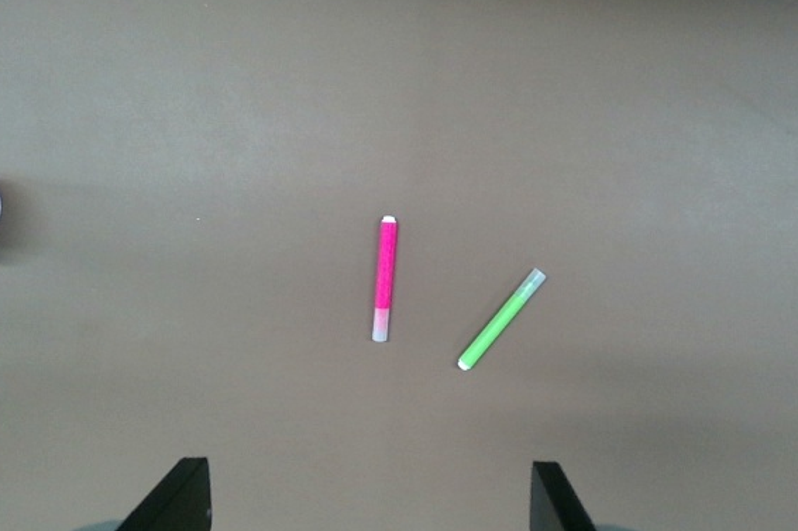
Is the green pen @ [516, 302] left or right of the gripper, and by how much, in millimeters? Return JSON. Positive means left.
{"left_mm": -125}

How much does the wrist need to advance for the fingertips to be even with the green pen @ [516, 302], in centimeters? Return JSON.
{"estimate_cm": 41}

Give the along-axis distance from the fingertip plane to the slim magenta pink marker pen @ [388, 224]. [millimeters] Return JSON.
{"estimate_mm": 420}

